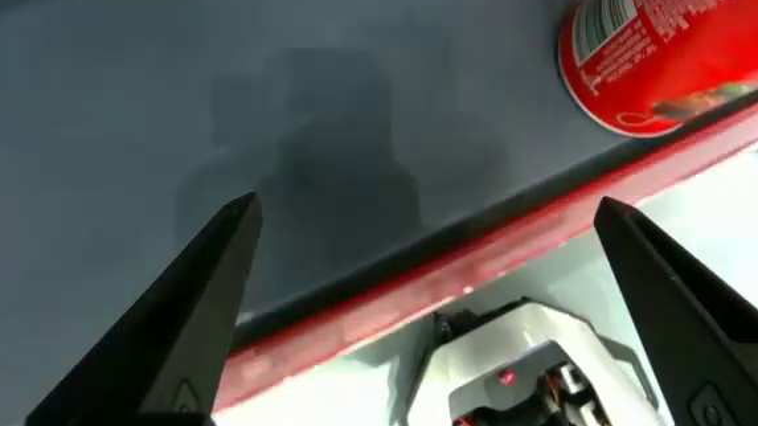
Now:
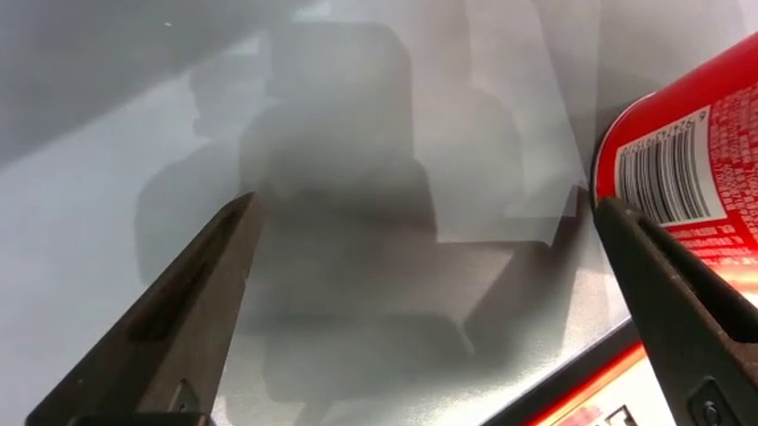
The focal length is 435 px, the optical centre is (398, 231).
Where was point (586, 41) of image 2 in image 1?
out of view
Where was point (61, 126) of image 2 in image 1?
out of view
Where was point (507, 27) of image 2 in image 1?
out of view
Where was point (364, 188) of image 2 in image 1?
[425, 16]
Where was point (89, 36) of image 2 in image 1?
out of view
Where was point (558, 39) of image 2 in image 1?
out of view
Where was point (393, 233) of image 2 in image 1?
[443, 52]
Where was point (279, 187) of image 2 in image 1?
[362, 4]
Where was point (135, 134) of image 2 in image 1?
out of view
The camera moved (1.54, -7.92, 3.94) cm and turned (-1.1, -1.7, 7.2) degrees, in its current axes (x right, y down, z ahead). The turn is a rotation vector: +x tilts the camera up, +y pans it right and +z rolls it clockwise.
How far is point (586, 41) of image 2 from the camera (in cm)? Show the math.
Same point in image 1: out of view, so can't triangulate
Estimated depth ≈ 14.5 cm
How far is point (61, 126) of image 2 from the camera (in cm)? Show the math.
Same point in image 1: out of view, so can't triangulate
Estimated depth ≈ 13.1 cm
